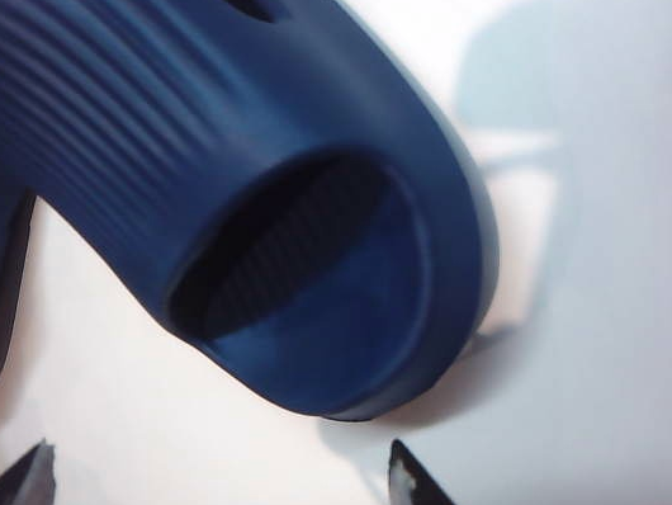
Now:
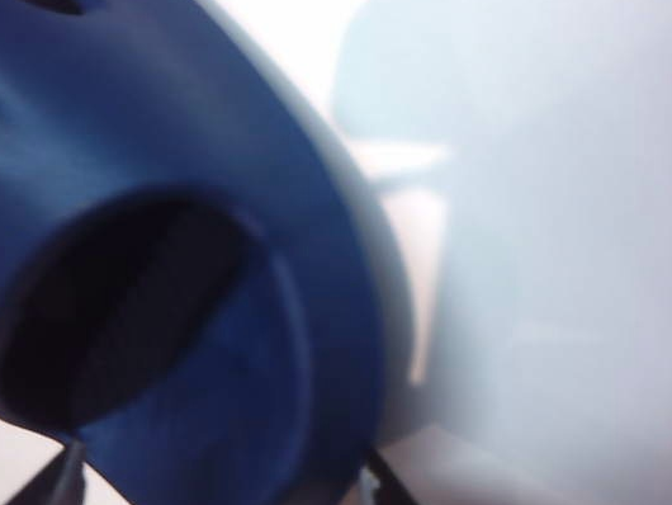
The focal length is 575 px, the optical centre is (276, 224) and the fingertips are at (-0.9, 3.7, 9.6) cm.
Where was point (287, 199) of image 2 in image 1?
[421, 168]
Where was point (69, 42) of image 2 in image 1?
[270, 42]
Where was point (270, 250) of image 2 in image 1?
[409, 199]
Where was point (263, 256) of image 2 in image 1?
[403, 204]
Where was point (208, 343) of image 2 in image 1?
[335, 274]
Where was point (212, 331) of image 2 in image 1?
[340, 266]
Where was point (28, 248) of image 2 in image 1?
[239, 186]
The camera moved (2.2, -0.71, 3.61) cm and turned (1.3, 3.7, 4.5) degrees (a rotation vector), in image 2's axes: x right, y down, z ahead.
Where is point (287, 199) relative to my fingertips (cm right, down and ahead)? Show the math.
In image 1: (421, 168)
Lens distortion: small
Without the rotation = (421, 168) rotated by (-1.3, -3.7, -4.5) degrees = (378, 172)
Disparity in x = 378 - 287 = 91 px
Pixels from centre = 378 - 276 = 102 px
Depth = (focal length · move right - pixels from centre · move ahead) / disparity = (575 · 2.2 - 102 · 3.61) / 91 = (1265 - 368.22) / 91 = 896.78 / 91 = 9.9 cm
Right of the camera = (x - centre x) · depth / focal length = (287 - 276) · 9.9 / 575 = 0.2 cm
Down from the camera = (y - centre y) · depth / focal length = (199 - 224) · 9.9 / 575 = -0.4 cm
Offset = (right, down, depth) - fingertips = (0.2, -0.4, 9.9) - (-0.9, 3.7, 9.6) = (1.1, -4.1, 0.3) cm
Between the fingers? no
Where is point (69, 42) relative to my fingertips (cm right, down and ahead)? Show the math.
In image 1: (270, 42)
Lens distortion: small
Without the rotation = (270, 42) rotated by (-1.3, -3.7, -4.5) degrees = (219, 58)
Disparity in x = 219 - 69 = 150 px
Pixels from centre = 219 - 276 = -57 px
Depth = (focal length · move right - pixels from centre · move ahead) / disparity = (575 · 2.2 - (-57) · 3.61) / 150 = (1265 - (-205.77)) / 150 = 1470.77 / 150 = 9.8 cm
Right of the camera = (x - centre x) · depth / focal length = (69 - 276) · 9.8 / 575 = -3.5 cm
Down from the camera = (y - centre y) · depth / focal length = (42 - 224) · 9.8 / 575 = -3.1 cm
Offset = (right, down, depth) - fingertips = (-3.5, -3.1, 9.8) - (-0.9, 3.7, 9.6) = (-2.6, -6.8, 0.2) cm
Between the fingers? no
